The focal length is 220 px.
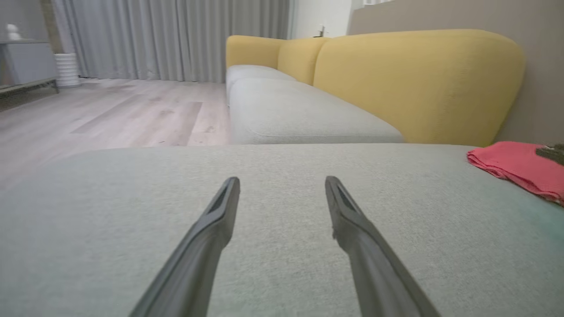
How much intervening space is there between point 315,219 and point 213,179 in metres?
0.15

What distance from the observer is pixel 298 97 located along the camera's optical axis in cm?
92.3

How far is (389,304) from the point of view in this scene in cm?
5.6

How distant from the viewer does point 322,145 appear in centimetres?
46.2

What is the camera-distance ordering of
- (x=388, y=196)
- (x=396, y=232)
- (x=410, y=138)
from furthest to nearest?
1. (x=410, y=138)
2. (x=388, y=196)
3. (x=396, y=232)

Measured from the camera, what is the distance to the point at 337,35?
5.994 ft

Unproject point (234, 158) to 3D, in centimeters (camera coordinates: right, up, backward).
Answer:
(-7.9, 1.6, -36.1)

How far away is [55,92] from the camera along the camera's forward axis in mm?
2070

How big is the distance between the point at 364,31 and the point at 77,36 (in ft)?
11.51

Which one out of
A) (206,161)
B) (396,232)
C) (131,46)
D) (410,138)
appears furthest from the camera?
(131,46)

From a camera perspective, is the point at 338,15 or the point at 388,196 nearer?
the point at 388,196

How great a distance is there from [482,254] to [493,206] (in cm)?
11.8

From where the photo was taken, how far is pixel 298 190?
28.4cm

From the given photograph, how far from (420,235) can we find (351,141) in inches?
18.22

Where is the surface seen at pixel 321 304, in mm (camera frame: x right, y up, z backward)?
(31, -106, -165)

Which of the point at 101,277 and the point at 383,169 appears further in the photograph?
the point at 383,169

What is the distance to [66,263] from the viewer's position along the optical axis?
0.566ft

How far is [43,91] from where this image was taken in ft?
6.80

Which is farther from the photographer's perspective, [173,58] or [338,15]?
[173,58]

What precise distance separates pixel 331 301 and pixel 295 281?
0.101ft

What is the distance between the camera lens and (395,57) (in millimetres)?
821

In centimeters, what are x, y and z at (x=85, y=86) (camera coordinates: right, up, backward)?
(-225.2, 93.5, -237.5)

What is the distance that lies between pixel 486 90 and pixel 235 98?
0.97m
